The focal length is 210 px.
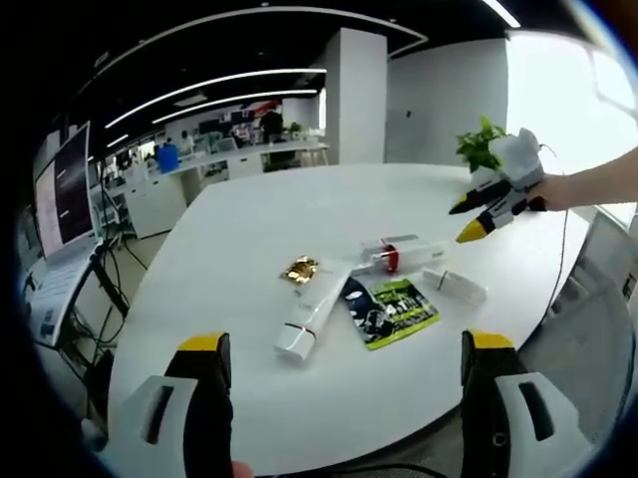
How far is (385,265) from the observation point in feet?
1.17

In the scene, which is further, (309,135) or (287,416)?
(309,135)

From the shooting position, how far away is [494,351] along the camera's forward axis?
0.224ft

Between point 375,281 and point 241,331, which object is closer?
point 241,331

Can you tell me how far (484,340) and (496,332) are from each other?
0.24 m

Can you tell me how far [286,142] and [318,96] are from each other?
10.439ft

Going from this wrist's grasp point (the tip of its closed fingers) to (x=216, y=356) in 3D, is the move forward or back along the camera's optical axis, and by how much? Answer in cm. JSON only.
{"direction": "back", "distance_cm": 5.0}

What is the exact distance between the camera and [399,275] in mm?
354

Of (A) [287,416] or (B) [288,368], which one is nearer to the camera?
(A) [287,416]

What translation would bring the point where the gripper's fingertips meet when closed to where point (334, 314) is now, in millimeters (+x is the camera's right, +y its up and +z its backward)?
(-5, -47, -162)

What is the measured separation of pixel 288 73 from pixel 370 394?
20.338ft

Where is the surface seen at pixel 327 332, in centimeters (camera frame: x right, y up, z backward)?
(-1.6, -11.4, -25.9)

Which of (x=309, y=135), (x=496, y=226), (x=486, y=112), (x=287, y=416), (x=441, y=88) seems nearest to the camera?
(x=287, y=416)

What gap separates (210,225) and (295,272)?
1.176 ft

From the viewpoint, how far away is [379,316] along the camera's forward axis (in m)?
0.28

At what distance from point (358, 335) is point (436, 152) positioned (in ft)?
9.98

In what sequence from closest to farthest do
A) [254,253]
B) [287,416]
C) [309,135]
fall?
[287,416] < [254,253] < [309,135]

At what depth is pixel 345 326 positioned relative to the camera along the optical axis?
0.27 metres

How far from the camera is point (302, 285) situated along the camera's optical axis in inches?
13.21

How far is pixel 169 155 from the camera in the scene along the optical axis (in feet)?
6.10

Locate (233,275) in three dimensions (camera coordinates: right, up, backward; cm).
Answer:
(-19.6, -5.6, -35.1)

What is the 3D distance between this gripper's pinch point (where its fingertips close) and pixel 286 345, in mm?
124

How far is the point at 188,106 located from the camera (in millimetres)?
3714

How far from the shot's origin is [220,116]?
13.648 feet

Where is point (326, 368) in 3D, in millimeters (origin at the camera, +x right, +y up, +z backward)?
(-16, -143, -214)

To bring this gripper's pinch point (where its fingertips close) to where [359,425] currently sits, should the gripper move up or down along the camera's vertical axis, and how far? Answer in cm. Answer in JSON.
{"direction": "down", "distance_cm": 13.1}

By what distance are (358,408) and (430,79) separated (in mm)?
3511
